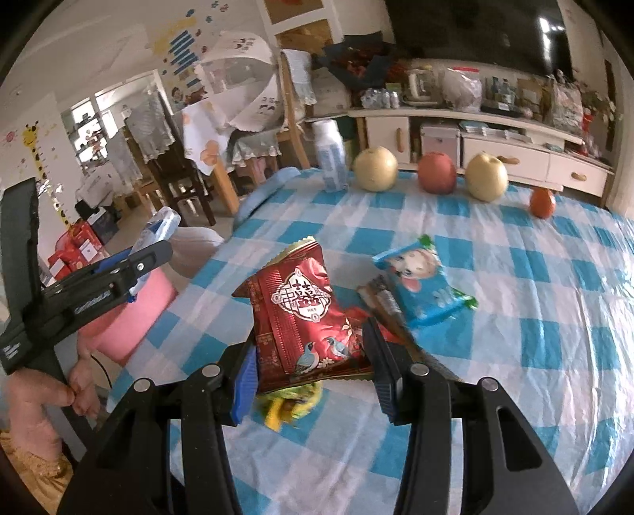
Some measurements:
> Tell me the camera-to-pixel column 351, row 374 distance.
roughly 94 mm
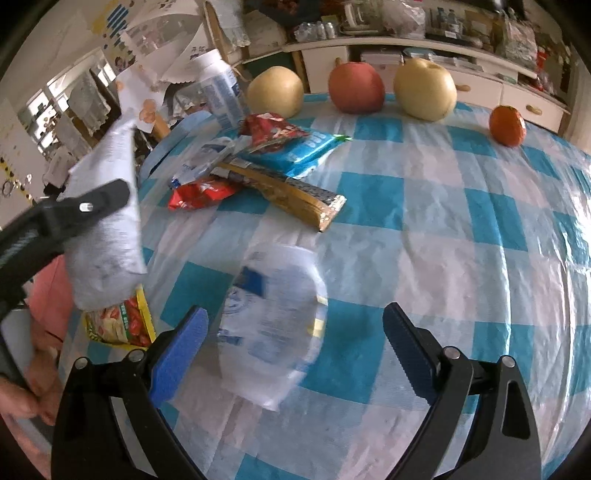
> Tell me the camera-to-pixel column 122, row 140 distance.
roughly 114 mm
